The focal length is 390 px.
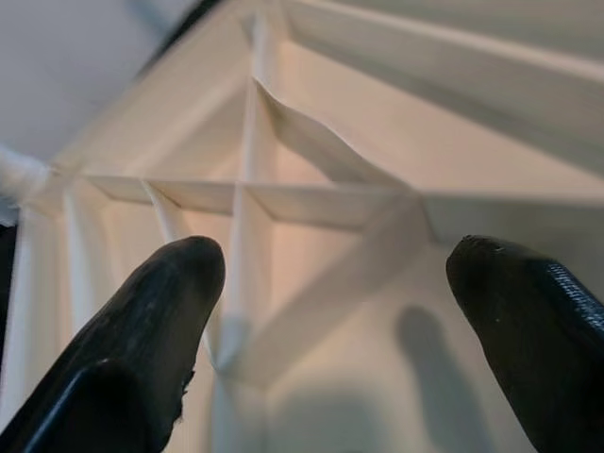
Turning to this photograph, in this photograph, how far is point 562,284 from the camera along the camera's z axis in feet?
0.22

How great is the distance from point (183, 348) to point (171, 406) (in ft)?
0.03

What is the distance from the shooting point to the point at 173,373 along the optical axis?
6.8 centimetres

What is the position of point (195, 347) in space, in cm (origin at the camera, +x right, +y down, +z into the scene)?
(-2.3, 2.6, 8.0)

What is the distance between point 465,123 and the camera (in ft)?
0.45

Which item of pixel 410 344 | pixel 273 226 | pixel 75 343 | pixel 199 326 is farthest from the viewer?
pixel 273 226

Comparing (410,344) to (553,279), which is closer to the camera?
(553,279)

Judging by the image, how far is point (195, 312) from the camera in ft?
0.26

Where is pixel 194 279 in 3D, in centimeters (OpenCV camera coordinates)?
(-2.3, 1.1, 8.1)

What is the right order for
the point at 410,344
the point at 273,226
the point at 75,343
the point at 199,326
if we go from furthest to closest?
1. the point at 273,226
2. the point at 410,344
3. the point at 199,326
4. the point at 75,343

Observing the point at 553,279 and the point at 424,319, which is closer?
the point at 553,279

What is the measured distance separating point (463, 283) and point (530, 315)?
0.082ft

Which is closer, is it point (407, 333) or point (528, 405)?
point (528, 405)

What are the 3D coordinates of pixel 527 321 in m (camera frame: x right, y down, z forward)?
(0.041, 0.018, 0.070)

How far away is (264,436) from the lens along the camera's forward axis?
0.12 metres

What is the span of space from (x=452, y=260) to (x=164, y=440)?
0.253 feet

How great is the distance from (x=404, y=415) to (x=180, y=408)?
2.50 inches

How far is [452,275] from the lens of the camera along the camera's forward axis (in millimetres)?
101

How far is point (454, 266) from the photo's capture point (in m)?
0.10

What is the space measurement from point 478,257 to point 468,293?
1.0 cm

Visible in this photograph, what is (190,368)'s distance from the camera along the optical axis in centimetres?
7.8

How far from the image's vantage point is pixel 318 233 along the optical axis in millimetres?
149
